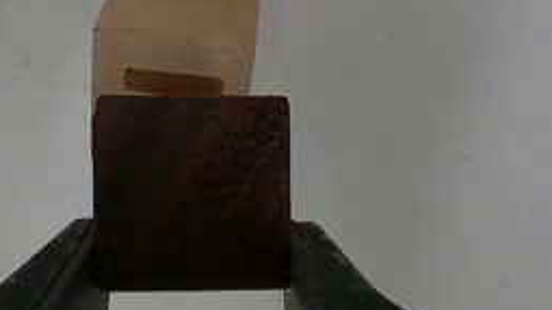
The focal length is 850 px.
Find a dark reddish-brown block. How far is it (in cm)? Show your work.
Location: (193, 217)
Opposite edges: (96, 192), (288, 192)
Apparent size = 288 - 96 = 192 px
Physical size ≈ 2.8 cm
Distance from the camera = focal length * physical size / apparent size = 850 * 2.8 / 192 = 12.4 cm
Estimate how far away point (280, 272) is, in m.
0.125
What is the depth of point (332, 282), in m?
0.109
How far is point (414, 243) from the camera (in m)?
0.308
